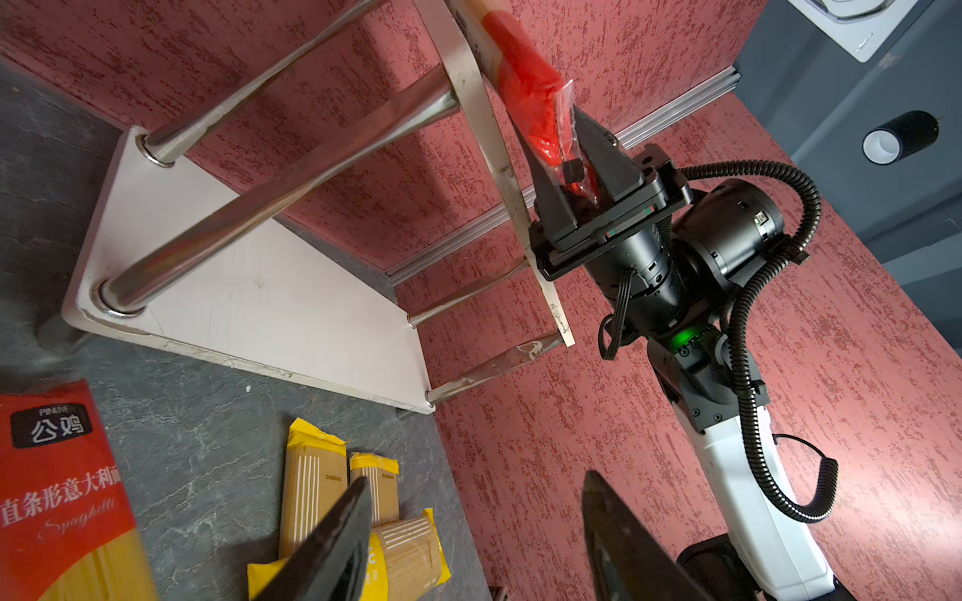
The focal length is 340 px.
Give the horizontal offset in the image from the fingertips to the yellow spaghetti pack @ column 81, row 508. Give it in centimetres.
Estimate: 23.5cm left.
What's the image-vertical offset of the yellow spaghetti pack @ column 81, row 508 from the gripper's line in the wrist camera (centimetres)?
Looks like 10.8cm down.
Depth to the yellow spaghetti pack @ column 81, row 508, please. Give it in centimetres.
Around 20.2cm.
